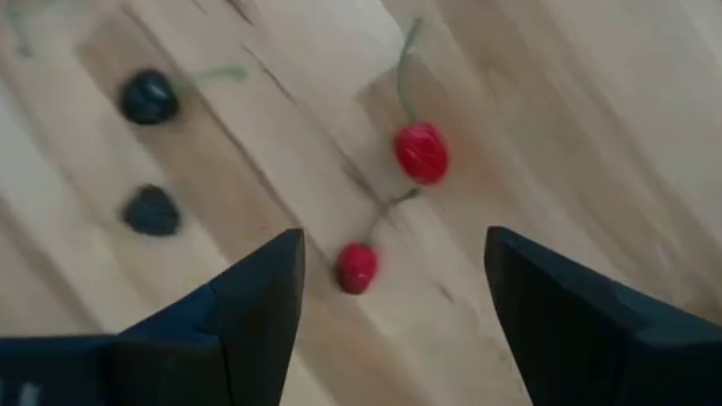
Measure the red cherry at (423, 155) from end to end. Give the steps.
Physical size: about 2.6 cm
Edge pixels: (408, 125), (436, 181)
Size in pixels = sqrt((436 - 408)^2 + (181 - 125)^2) = 63 px
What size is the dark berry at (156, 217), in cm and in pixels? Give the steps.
Physical size: about 2.4 cm
Edge pixels: (133, 197), (173, 232)
Size in pixels = sqrt((173 - 133)^2 + (232 - 197)^2) = 53 px
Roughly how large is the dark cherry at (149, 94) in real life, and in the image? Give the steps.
Physical size: about 2.4 cm
Edge pixels: (149, 69), (149, 123)
Size in pixels = 123 - 69 = 54 px
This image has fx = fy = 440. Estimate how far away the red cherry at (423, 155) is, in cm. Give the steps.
Depth = focal length * physical size / size in pixels = 440 * 2.6 / 63 = 18.2 cm
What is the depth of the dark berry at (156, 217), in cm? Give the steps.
Depth = focal length * physical size / size in pixels = 440 * 2.4 / 53 = 19.9 cm
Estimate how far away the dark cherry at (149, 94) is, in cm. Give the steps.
Depth = focal length * physical size / size in pixels = 440 * 2.4 / 54 = 19.6 cm
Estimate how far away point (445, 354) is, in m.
0.203
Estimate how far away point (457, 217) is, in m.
0.191
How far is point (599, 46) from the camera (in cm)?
16.8
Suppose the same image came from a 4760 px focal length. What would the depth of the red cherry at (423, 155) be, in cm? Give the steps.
Depth = focal length * physical size / size in pixels = 4760 * 2.6 / 63 = 196.4 cm
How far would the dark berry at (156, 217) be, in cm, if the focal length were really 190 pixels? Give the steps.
Depth = focal length * physical size / size in pixels = 190 * 2.4 / 53 = 8.6 cm
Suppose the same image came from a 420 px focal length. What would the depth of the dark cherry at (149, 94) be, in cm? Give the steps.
Depth = focal length * physical size / size in pixels = 420 * 2.4 / 54 = 18.7 cm
